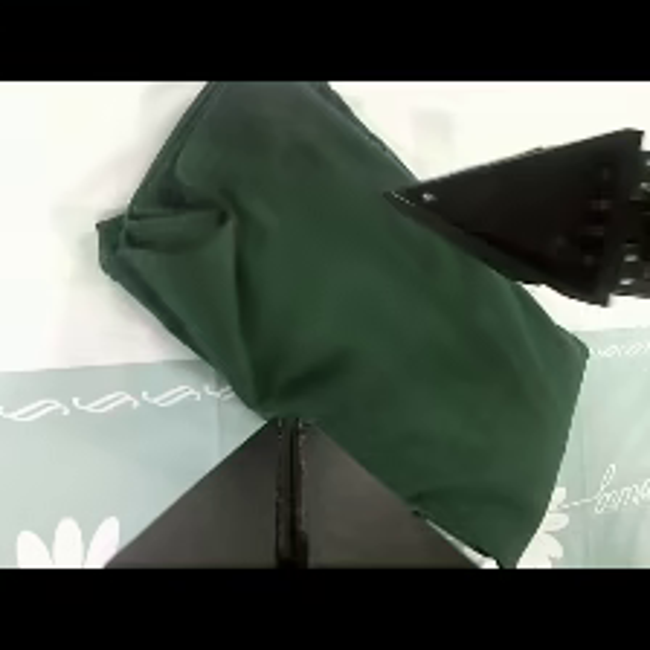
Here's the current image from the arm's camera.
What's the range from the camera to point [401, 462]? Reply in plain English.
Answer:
Maybe 43.2 centimeters.
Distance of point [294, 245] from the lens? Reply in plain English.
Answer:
Roughly 39.1 centimeters.
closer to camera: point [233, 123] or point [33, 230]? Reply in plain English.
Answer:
Should be point [33, 230].
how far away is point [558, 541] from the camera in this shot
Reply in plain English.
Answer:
Somewhere near 53.7 centimeters.
